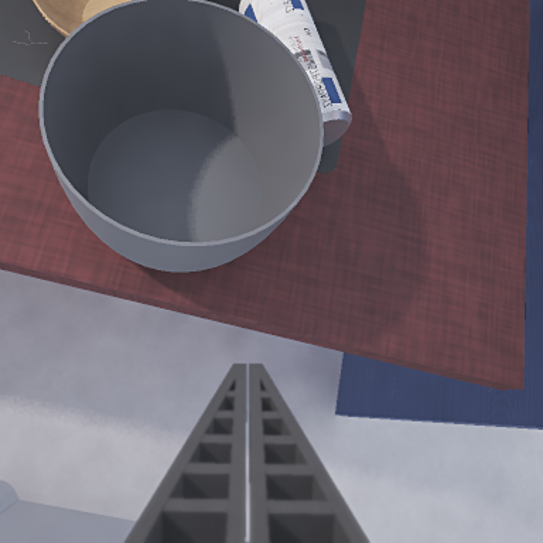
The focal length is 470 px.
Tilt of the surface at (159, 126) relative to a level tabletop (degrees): 0
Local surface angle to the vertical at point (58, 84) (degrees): 1
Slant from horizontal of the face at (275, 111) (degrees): 84
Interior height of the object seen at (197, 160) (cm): 9.6
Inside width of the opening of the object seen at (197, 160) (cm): 15.8
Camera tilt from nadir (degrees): 22
